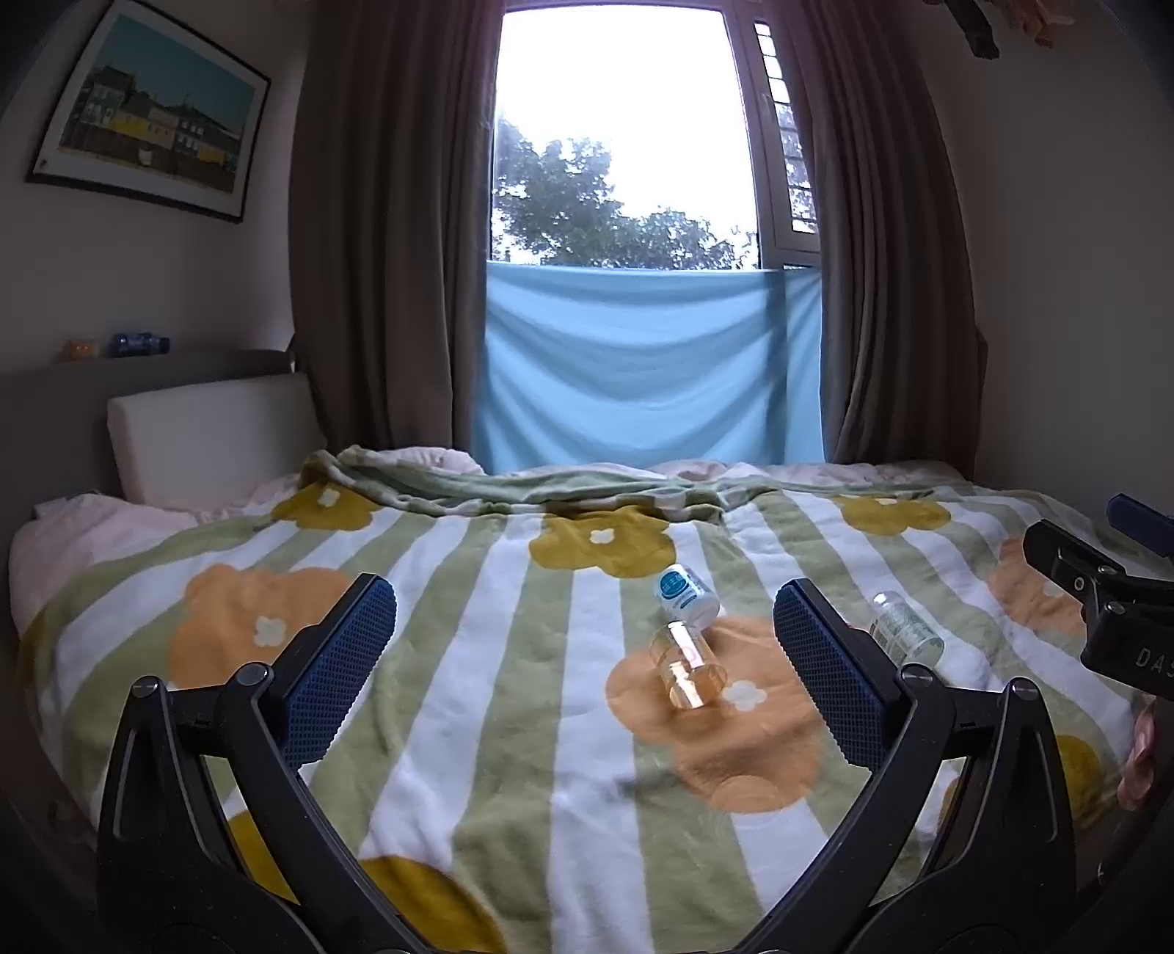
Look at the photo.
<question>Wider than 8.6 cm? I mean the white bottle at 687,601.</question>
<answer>no</answer>
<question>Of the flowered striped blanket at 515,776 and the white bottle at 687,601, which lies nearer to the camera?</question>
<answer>flowered striped blanket</answer>
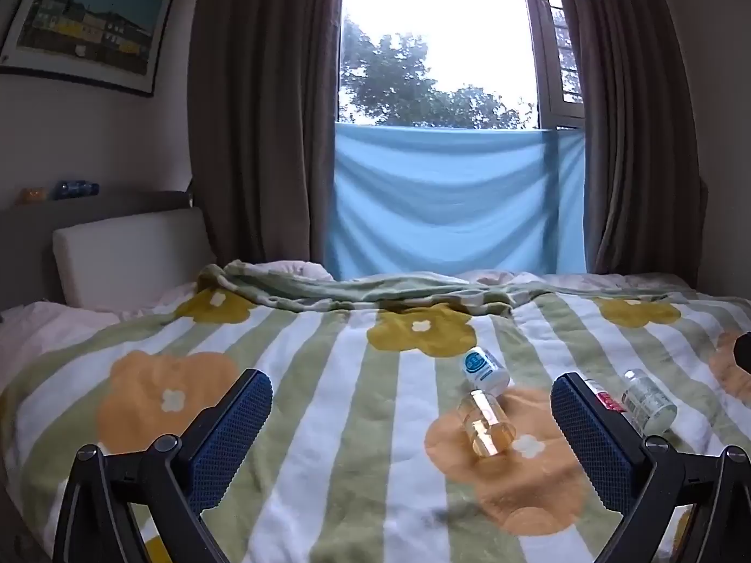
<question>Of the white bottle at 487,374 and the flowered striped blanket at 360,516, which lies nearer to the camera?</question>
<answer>flowered striped blanket</answer>
